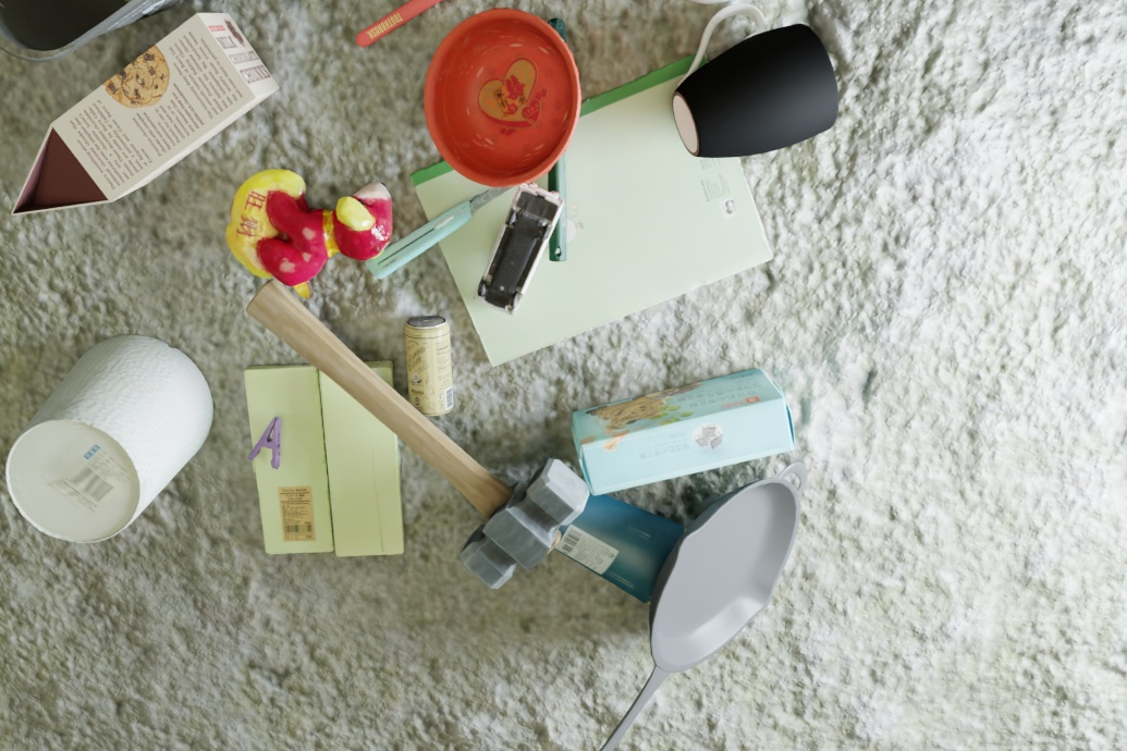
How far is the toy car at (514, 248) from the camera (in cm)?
81.0
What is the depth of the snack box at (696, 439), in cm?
84.7
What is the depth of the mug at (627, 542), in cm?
88.6
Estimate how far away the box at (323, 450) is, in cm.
90.2
